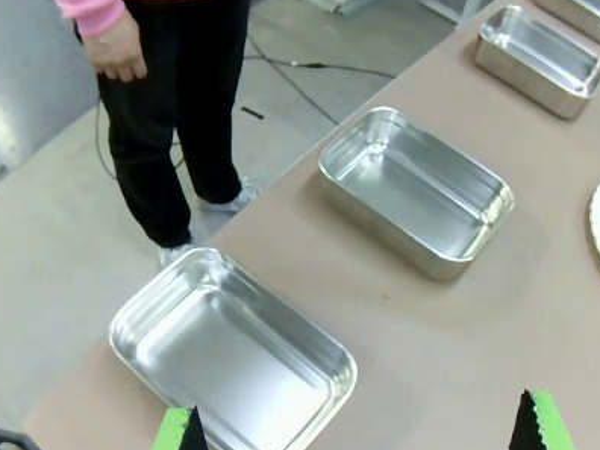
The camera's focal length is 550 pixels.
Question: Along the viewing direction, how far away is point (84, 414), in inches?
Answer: about 17.0 in

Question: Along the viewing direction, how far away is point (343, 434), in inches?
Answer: about 17.5 in

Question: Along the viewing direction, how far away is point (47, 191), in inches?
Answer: about 65.4 in

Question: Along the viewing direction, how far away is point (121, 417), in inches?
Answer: about 17.0 in

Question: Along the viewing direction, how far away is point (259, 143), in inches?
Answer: about 71.3 in

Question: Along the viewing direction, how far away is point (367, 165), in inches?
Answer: about 23.9 in

